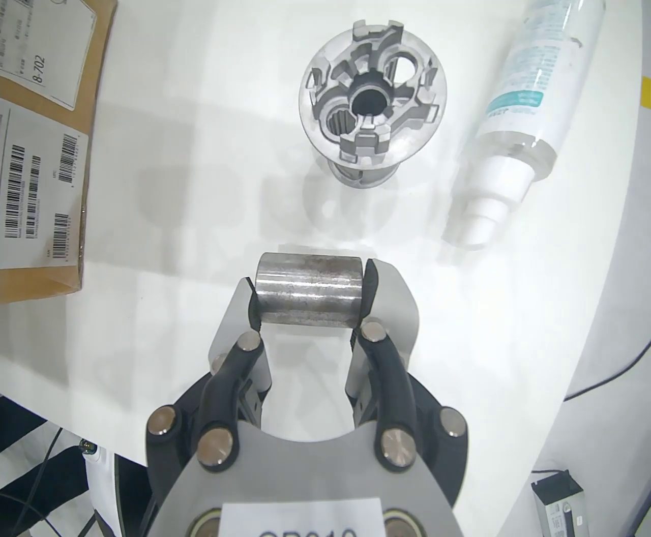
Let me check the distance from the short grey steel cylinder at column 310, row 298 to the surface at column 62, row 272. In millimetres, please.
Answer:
195 mm
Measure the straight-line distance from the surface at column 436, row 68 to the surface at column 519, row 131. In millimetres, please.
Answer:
50 mm
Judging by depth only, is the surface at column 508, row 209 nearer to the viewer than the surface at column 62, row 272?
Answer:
yes
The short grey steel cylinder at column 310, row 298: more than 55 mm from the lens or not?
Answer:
yes
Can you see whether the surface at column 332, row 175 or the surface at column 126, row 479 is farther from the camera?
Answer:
the surface at column 126, row 479
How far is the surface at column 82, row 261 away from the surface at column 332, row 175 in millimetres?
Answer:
204 mm
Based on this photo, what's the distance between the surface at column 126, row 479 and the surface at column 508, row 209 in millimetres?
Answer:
839 mm
